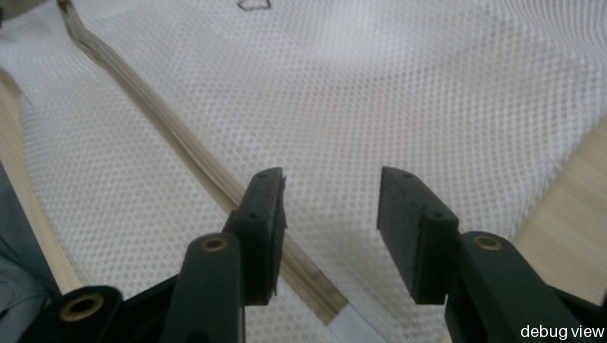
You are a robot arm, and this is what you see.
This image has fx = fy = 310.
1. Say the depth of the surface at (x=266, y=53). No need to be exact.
9 in.
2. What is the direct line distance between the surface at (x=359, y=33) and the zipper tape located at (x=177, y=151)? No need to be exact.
6 in.
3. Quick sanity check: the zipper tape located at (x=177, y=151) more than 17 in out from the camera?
No.
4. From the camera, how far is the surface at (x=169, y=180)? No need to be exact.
7 in.
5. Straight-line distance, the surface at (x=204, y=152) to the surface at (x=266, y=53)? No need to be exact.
3 in.
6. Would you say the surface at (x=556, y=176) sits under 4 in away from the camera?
No.
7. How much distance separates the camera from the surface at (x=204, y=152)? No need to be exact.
7 in.
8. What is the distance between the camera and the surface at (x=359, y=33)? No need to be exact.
8 in.
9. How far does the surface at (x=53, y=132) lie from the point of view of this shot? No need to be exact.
8 in.
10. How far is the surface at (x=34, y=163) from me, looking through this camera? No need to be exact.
8 in.
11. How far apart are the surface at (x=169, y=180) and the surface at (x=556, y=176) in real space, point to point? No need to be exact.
8 in.
